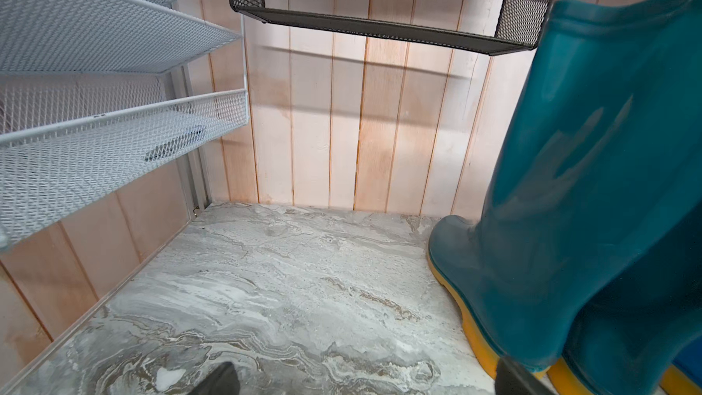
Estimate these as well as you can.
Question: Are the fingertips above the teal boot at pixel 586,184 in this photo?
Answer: no

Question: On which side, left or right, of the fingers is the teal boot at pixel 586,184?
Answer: right

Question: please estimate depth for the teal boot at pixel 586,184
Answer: approx. 16.0 cm

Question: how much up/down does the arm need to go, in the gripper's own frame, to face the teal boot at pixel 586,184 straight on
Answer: 3.4 cm up

